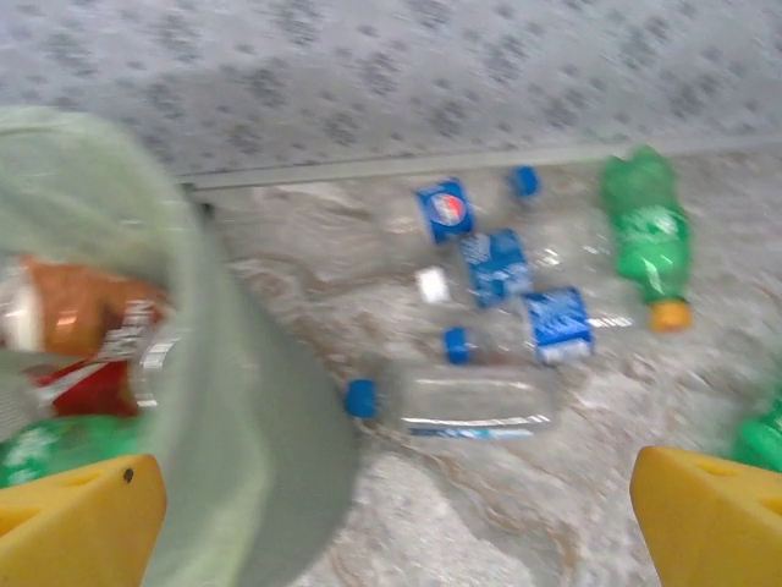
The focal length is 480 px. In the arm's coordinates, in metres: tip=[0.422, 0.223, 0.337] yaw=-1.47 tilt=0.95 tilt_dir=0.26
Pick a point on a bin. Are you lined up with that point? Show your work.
Bin: at (248, 433)
Spot straight below the gripper: (485, 528)
Gap right in the image ~ -0.066 m
Gap up in the image ~ 0.024 m
Image right, in the arm's axes = (cos(yaw), sin(yaw)) = (cos(-1.47), sin(-1.47)) = (0.101, -0.995)
Image up, in the arm's axes = (-sin(yaw), cos(yaw)) = (0.995, 0.101)
Move = gap right * image right + gap up * image up = -0.066 * (0.101, -0.995) + 0.024 * (0.995, 0.101) = (0.017, 0.068) m
Target = tip + move = (0.422, 0.223) + (0.017, 0.068) = (0.439, 0.291) m
Distance to move = sqrt(0.017**2 + 0.068**2) = 0.070 m
Lined up (within 0.02 m)? 0.070 >= 0.02, so no
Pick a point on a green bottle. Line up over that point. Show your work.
Green bottle: at (650, 223)
Spot straight below the gripper: (485, 528)
Gap right in the image ~ 0.155 m
Gap up in the image ~ 0.210 m
Image right, in the arm's axes = (cos(yaw), sin(yaw)) = (cos(-1.47), sin(-1.47)) = (0.101, -0.995)
Image up, in the arm's axes = (-sin(yaw), cos(yaw)) = (0.995, 0.101)
Move = gap right * image right + gap up * image up = 0.155 * (0.101, -0.995) + 0.210 * (0.995, 0.101) = (0.225, -0.133) m
Target = tip + move = (0.422, 0.223) + (0.225, -0.133) = (0.647, 0.090) m
Distance to move = sqrt(0.225**2 + (-0.133)**2) = 0.261 m
Already lined up (within 0.02 m)? 0.261 >= 0.02, so no
